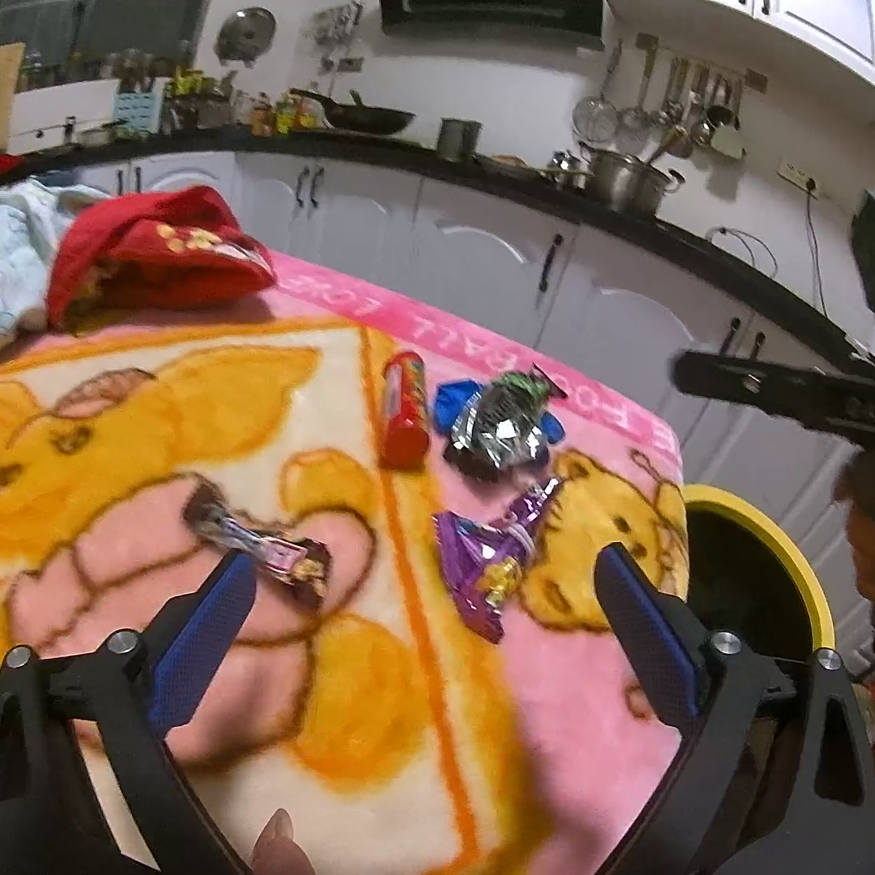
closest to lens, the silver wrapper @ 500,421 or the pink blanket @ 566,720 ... the pink blanket
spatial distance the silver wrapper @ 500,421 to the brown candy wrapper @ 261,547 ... 5.9 inches
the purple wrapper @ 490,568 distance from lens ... 7.0 inches
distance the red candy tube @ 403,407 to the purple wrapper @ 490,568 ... 4.2 inches
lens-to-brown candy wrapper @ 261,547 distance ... 6.7 inches
